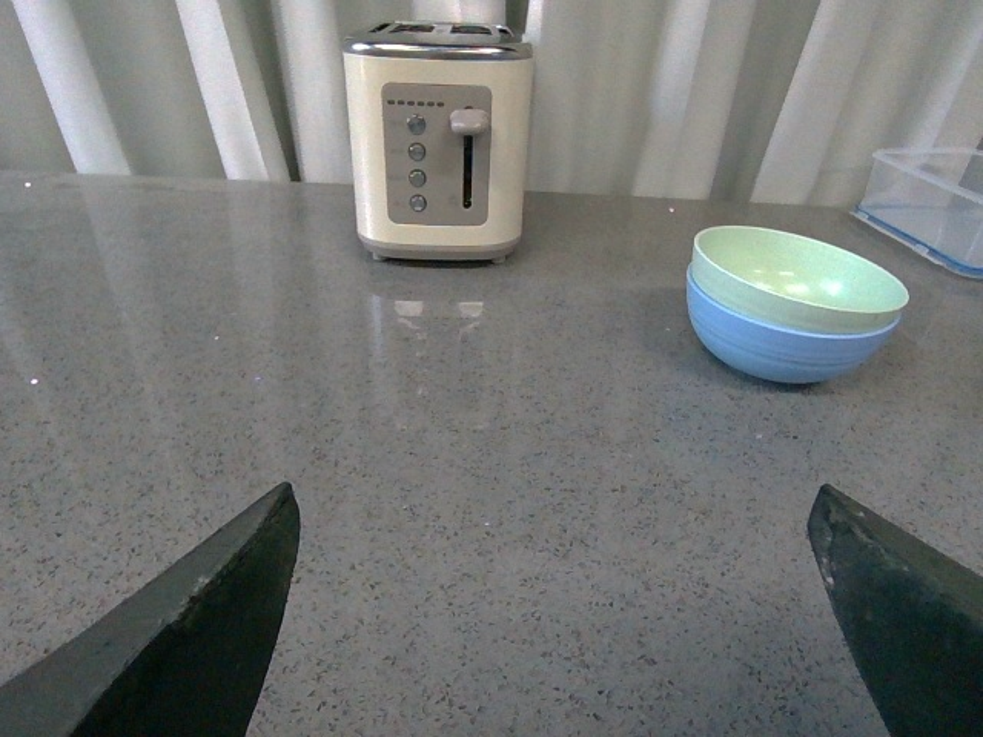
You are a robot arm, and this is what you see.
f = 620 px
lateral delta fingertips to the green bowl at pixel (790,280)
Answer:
Right by 0.221 metres
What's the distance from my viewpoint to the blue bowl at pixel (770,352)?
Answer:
0.383 metres
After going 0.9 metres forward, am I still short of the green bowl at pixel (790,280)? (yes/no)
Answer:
No
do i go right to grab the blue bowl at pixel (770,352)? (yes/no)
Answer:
Yes
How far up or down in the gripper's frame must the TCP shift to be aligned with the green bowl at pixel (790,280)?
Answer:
Down by 0.099 metres
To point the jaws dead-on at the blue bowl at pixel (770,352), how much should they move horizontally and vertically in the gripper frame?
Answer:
Right by 0.167 metres, then down by 0.108 metres
